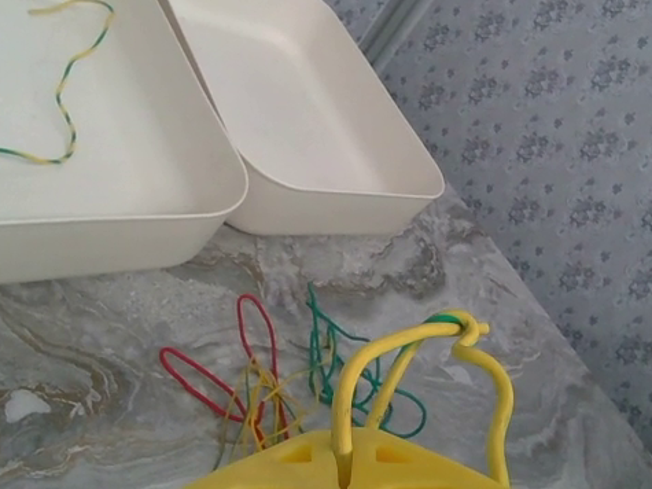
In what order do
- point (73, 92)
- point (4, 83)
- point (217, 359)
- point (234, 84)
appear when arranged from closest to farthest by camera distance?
point (217, 359), point (4, 83), point (73, 92), point (234, 84)

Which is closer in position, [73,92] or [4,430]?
[4,430]

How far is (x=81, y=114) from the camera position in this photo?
0.449 meters

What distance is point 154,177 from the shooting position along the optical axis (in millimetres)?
447

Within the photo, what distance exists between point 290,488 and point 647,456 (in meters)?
0.675

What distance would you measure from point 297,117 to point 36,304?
15.16 inches

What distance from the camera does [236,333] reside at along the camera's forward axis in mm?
401

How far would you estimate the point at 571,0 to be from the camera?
2.243 ft

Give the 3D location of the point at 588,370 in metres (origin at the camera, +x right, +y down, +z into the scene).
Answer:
(0.319, 0.153, 0.643)

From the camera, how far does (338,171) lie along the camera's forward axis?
61.5 centimetres

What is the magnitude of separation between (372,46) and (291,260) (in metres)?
0.530

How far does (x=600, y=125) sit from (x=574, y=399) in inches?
13.40

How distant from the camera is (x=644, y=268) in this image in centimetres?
65.3

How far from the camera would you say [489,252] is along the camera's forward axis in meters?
0.691

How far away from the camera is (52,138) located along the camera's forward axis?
41.7 cm

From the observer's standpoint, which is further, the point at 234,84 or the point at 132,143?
the point at 234,84

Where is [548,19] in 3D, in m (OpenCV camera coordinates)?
(0.292, -0.295, 0.706)

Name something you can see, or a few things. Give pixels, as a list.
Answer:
- yellow-green cable (404,357)
